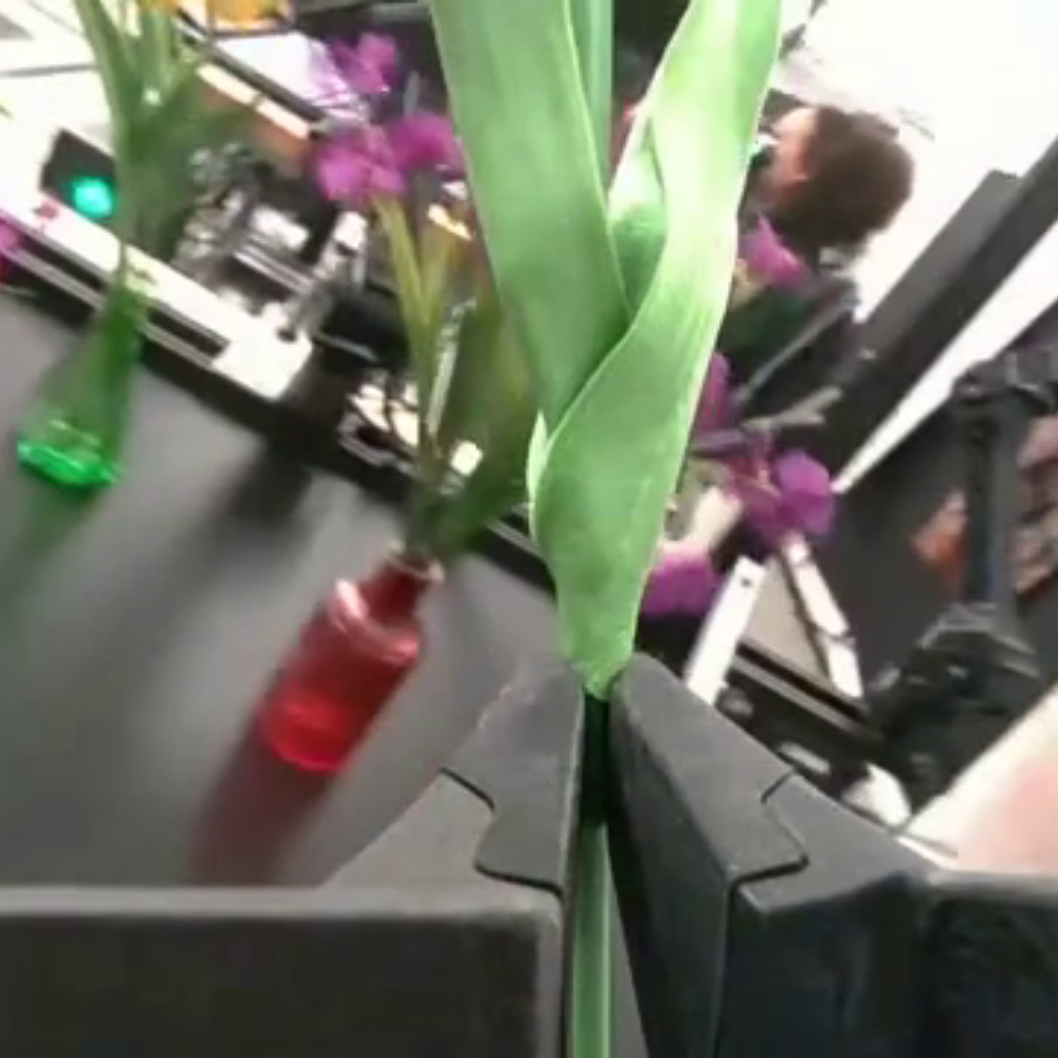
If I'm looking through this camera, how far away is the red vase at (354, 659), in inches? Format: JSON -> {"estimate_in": 18.3}
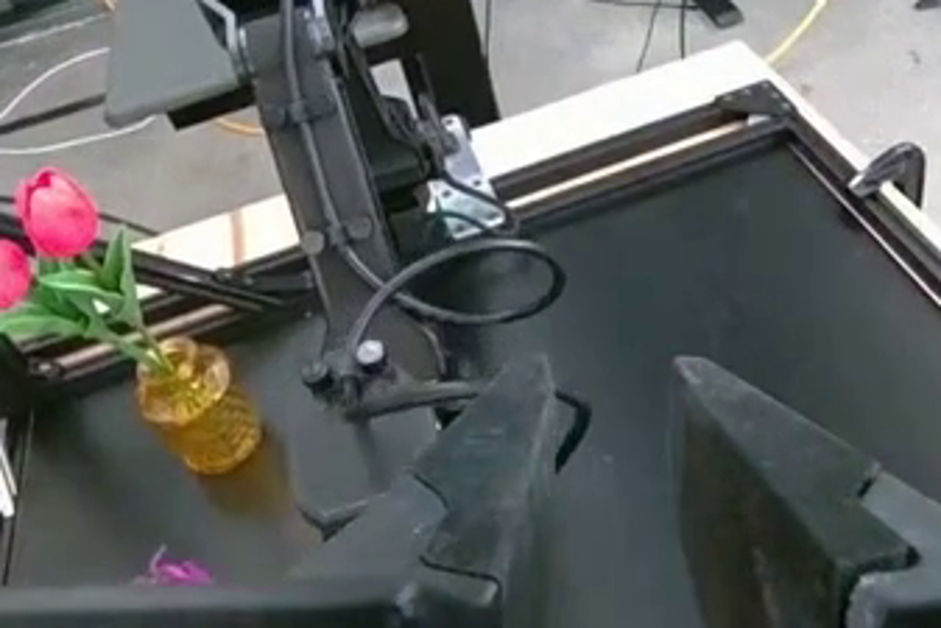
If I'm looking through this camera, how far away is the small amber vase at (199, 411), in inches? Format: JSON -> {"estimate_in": 25.9}
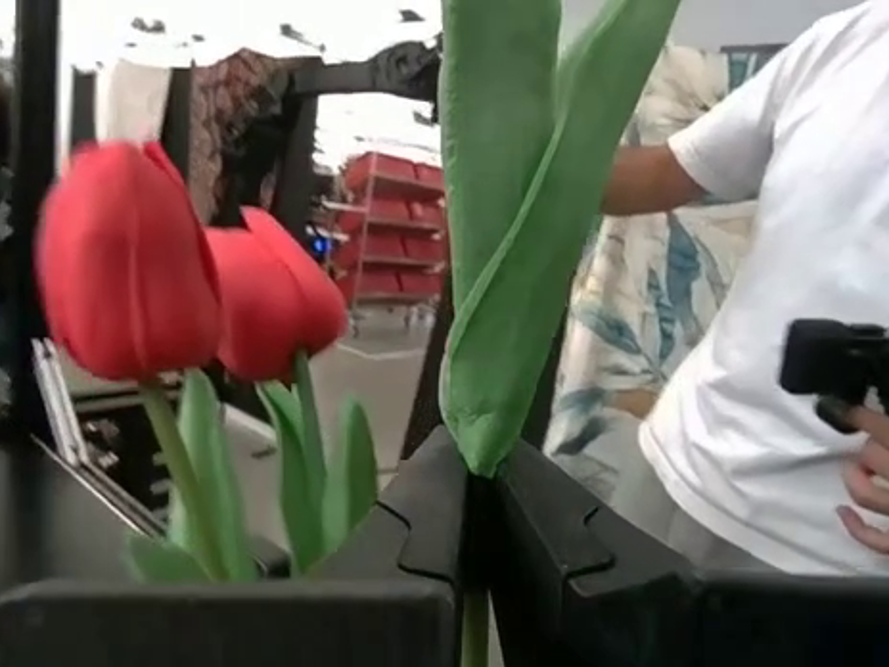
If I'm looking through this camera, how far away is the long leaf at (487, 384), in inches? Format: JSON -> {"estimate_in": 3.6}
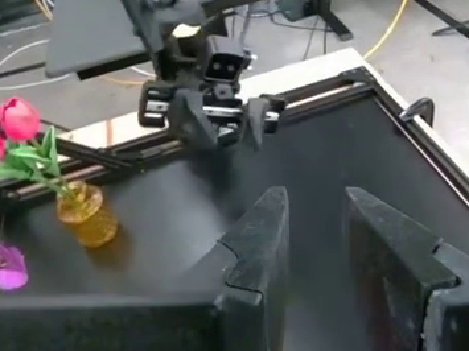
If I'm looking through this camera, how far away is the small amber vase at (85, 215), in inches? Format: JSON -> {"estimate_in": 25.2}
